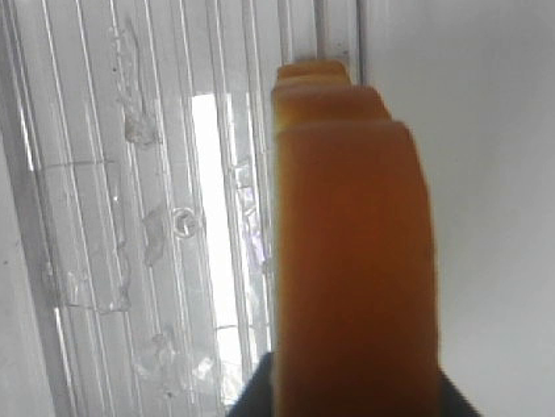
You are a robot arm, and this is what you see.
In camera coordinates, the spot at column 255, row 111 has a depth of 213 mm.
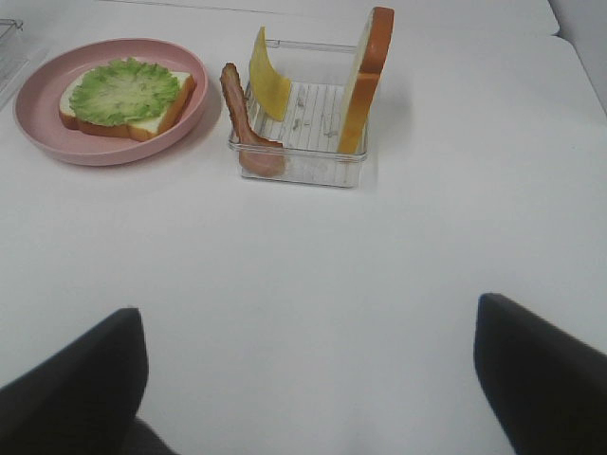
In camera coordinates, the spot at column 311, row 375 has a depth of 357 mm.
